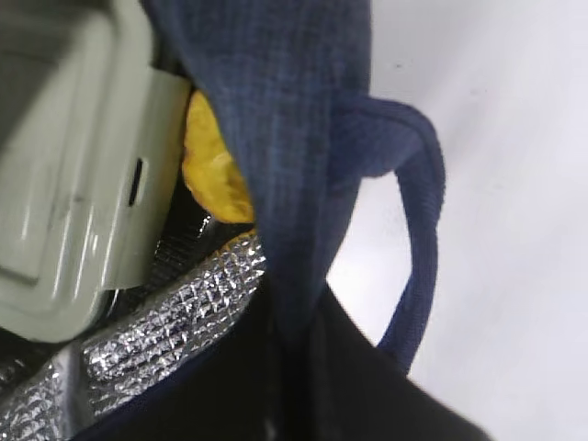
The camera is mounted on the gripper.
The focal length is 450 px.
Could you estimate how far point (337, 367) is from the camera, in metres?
The camera is 0.074 metres from point (337, 367).
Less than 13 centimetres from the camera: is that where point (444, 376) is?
No.
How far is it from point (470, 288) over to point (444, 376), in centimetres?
Looks like 6.3 centimetres.
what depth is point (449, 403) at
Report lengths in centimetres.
Looks like 30.8 centimetres.
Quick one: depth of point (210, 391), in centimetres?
I'd say 6.8 centimetres.
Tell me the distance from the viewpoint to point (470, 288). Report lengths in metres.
Roughly 0.298 metres.
